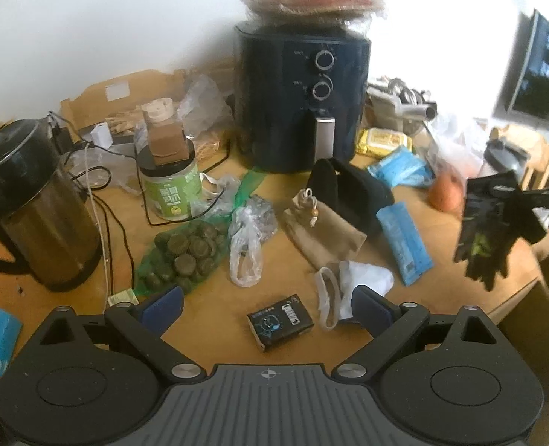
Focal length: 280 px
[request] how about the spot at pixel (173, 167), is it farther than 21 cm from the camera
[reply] Yes.
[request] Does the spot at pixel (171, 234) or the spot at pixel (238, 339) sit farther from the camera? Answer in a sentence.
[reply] The spot at pixel (171, 234) sits farther back.
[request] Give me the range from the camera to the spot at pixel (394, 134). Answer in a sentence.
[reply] I'd say 58 cm.
